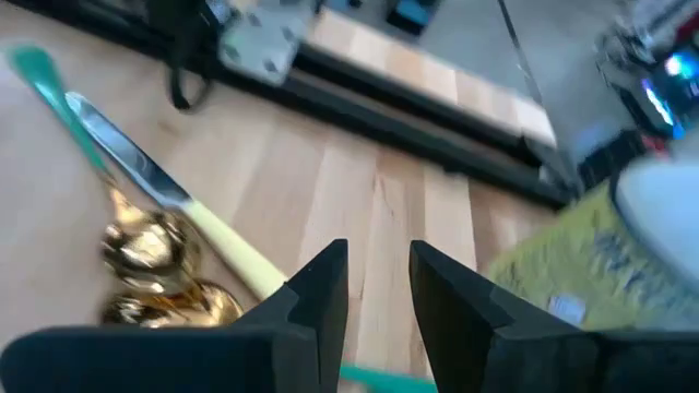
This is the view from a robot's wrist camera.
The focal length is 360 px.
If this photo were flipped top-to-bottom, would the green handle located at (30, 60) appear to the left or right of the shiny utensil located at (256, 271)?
Left.
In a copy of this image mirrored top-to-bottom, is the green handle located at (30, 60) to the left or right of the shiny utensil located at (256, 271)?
Left.
